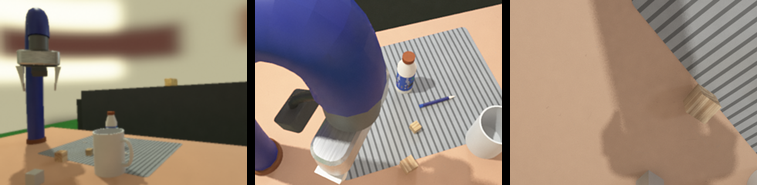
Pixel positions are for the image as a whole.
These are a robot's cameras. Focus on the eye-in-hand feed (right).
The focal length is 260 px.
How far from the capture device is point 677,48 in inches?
12.47

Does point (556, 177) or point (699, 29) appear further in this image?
point (556, 177)

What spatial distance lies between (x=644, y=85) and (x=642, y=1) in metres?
0.10

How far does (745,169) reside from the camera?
1.309 ft

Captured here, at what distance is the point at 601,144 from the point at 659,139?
8.6 centimetres

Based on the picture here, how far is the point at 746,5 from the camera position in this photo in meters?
0.29

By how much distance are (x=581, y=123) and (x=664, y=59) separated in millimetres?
149

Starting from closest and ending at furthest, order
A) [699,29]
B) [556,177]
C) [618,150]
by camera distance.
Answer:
[699,29]
[618,150]
[556,177]

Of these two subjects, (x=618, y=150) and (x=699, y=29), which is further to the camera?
(x=618, y=150)

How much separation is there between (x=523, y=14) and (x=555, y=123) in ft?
0.50

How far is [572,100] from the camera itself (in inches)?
14.03

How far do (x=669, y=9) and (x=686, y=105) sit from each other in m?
0.12

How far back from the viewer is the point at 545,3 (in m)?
0.30

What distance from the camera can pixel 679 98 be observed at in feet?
1.14

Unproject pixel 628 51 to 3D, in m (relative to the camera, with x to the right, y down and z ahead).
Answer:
(-0.006, -0.051, 0.322)

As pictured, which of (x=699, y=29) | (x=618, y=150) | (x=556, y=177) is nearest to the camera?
(x=699, y=29)

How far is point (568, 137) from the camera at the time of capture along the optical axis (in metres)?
0.39

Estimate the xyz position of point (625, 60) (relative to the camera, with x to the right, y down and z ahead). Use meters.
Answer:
(-0.010, -0.040, 0.327)

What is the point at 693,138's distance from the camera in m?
0.38

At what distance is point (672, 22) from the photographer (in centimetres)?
30.3

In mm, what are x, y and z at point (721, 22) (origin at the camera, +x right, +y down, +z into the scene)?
(101, -81, 301)

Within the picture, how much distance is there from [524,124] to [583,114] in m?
0.09
